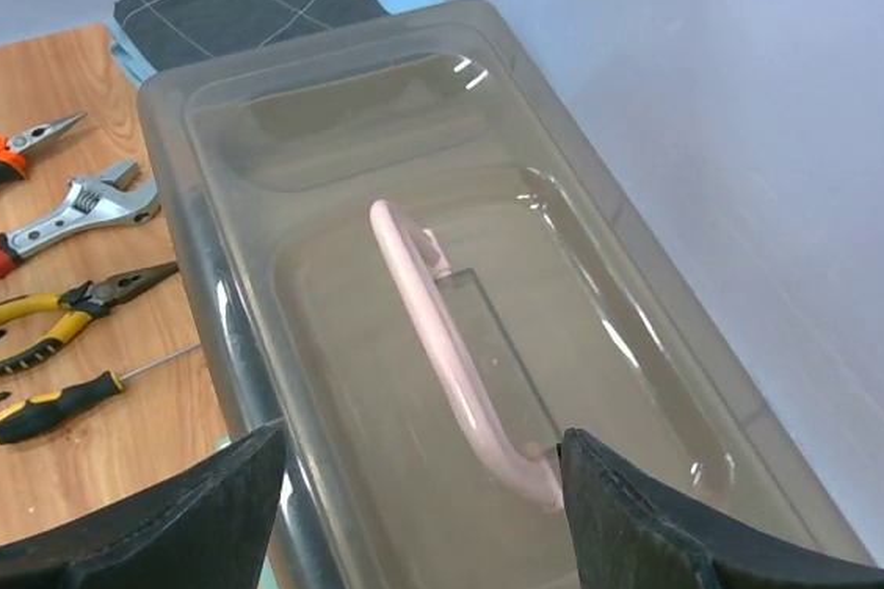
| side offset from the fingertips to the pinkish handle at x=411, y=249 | 5 mm to the left |
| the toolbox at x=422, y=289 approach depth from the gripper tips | 61 mm |
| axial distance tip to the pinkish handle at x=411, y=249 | 77 mm |
